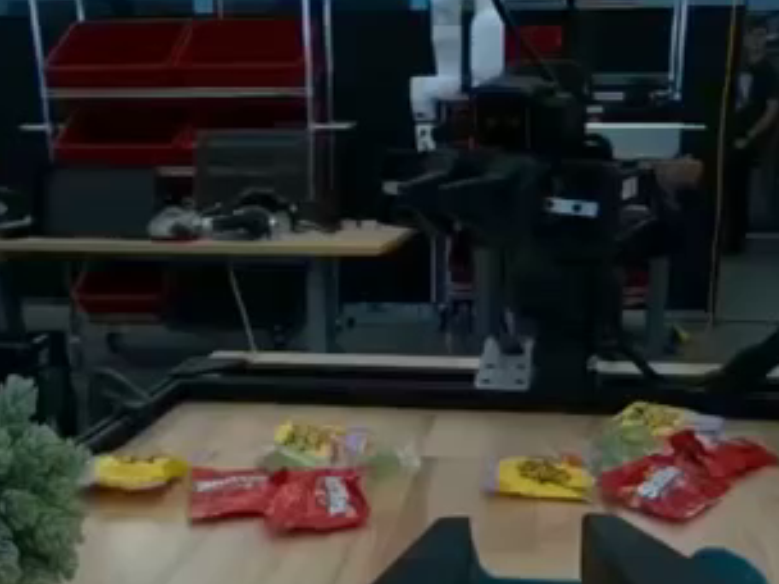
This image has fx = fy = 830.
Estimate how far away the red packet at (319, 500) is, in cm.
55.3
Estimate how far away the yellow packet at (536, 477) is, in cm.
60.1
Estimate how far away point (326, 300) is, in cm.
292.0
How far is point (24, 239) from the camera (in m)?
2.683
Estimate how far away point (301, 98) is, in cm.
350.1
